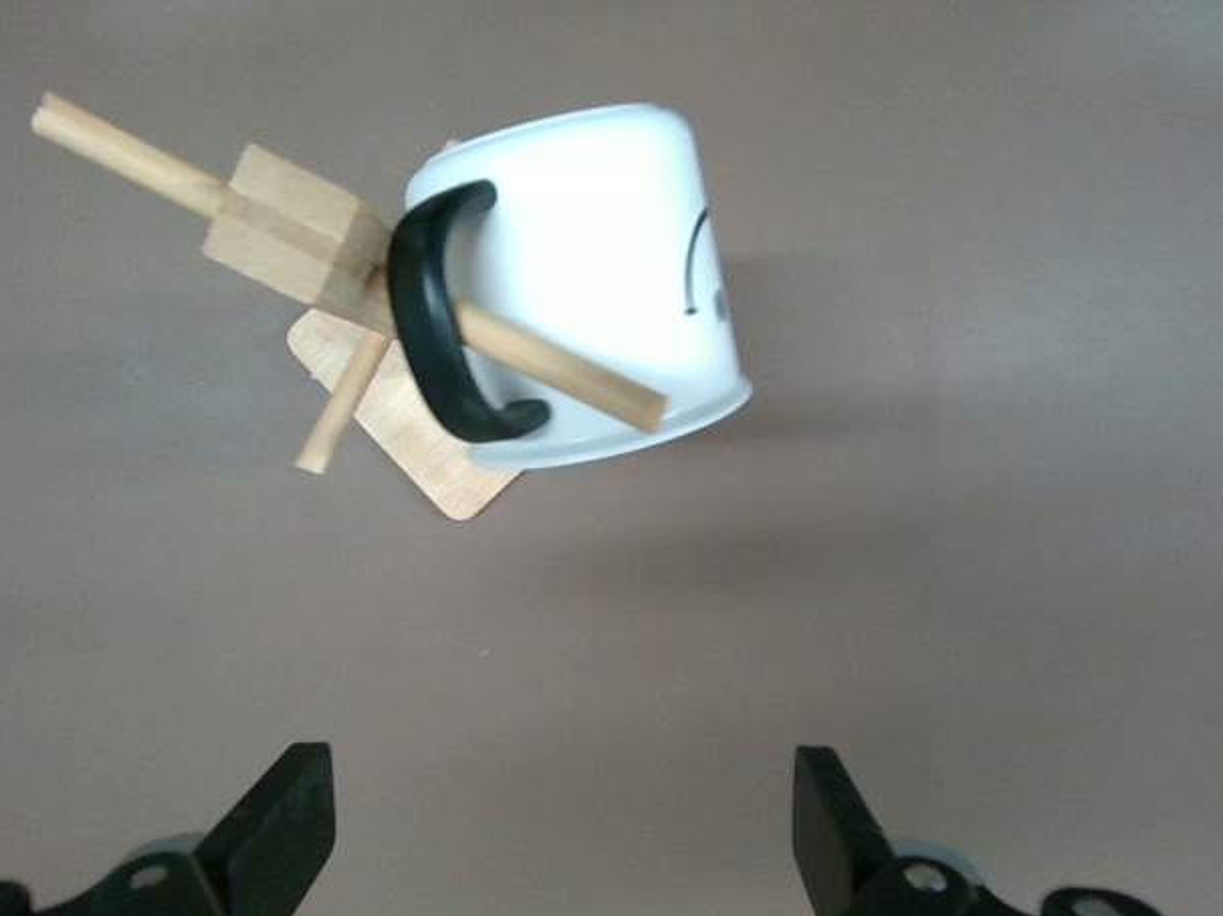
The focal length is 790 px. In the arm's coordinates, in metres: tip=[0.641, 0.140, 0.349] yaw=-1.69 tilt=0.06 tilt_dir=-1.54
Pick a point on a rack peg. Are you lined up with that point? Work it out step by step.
Rack peg: pixel (549, 364)
Where the gripper would land: (566, 546)
Gap right in the image ≈ -0.002 m
Gap up in the image ≈ 0.089 m
Image right, in the arm's axes = (cos(yaw), sin(yaw)) = (cos(-1.69), sin(-1.69)) = (-0.119, -0.993)
Image up, in the arm's axes = (-sin(yaw), cos(yaw)) = (0.993, -0.119)
Move = gap right × image right + gap up × image up = -0.002 × (-0.119, -0.993) + 0.089 × (0.993, -0.119) = (0.089, -0.009) m
New position = tip + move = (0.641, 0.140) + (0.089, -0.009) = (0.730, 0.131) m
Distance to move = √(0.089² + (-0.009)²) = 0.089 m
Lined up (within 0.02 m)? 0.089 ≥ 0.02, so no
